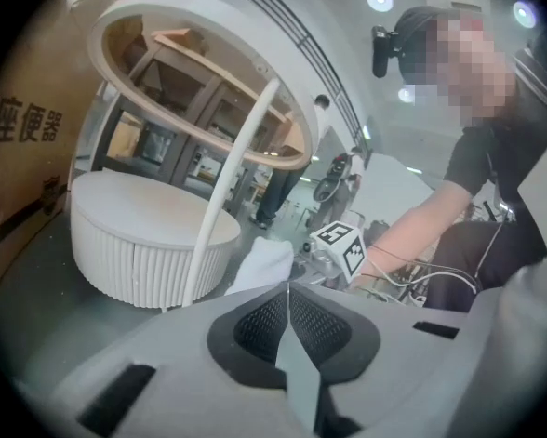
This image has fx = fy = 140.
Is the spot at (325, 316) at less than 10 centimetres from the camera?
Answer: yes
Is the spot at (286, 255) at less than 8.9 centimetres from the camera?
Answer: no
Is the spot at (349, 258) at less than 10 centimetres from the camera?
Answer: no
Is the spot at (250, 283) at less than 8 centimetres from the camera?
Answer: no
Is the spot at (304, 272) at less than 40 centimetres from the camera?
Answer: yes
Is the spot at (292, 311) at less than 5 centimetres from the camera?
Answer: no
